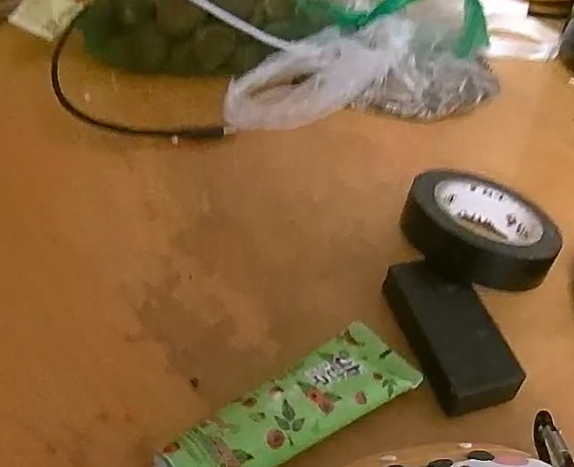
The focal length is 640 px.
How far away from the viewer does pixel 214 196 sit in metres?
0.319

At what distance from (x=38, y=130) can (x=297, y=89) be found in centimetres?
15.1

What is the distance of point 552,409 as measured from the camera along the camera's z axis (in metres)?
0.235

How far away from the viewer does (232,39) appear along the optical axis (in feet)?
1.278

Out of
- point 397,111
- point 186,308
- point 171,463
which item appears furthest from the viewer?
point 397,111

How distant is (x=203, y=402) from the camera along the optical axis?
0.765ft

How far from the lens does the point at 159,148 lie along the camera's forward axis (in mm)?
344

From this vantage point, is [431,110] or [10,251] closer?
[10,251]

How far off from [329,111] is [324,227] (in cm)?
9.4

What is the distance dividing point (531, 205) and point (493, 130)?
97 mm

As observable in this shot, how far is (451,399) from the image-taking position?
0.229 metres

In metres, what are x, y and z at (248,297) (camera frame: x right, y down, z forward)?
(-0.016, 0.026, 0.273)

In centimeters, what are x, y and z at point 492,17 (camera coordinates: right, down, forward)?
(15.4, -17.8, 48.8)

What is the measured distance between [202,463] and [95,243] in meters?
0.131

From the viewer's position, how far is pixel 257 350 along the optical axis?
9.92 inches

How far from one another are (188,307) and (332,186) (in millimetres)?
103

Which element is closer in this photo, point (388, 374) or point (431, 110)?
point (388, 374)

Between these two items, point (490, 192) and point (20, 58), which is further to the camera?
point (20, 58)

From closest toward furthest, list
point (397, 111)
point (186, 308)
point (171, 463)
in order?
point (171, 463) < point (186, 308) < point (397, 111)

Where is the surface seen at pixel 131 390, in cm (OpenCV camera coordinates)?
(-6.0, 5.6, 23.7)

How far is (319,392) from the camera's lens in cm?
22.2

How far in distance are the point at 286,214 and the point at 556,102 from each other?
0.738ft

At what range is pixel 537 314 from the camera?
0.271m
